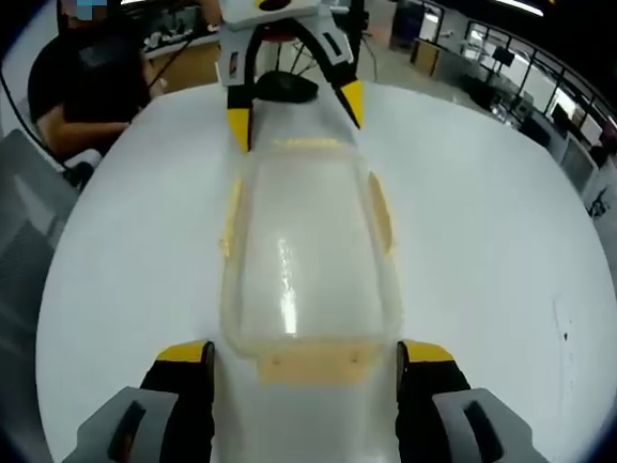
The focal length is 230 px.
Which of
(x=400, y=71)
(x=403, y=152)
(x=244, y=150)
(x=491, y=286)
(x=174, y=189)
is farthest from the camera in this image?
(x=400, y=71)

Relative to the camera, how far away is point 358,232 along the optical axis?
16.6 centimetres

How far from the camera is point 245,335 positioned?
0.397 ft

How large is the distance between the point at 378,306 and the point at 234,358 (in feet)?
0.310

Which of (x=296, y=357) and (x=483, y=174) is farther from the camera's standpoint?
(x=483, y=174)

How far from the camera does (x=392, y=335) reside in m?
0.124

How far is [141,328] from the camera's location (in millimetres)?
113

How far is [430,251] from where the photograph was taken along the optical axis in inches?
6.32

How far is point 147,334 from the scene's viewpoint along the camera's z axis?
0.112m

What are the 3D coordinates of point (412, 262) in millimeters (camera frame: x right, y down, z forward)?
(77, 23, 155)

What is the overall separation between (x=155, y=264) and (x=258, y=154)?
140 millimetres

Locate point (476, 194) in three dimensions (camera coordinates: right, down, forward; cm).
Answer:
(19.5, -4.4, 20.8)

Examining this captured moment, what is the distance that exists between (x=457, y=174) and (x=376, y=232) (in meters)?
0.153

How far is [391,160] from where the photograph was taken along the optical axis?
0.721 ft

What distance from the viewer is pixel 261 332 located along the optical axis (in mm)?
123

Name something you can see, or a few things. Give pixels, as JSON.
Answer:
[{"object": "seated person", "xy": [92, 80]}]

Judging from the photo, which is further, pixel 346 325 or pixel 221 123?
pixel 221 123

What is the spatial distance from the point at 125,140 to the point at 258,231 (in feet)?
0.943
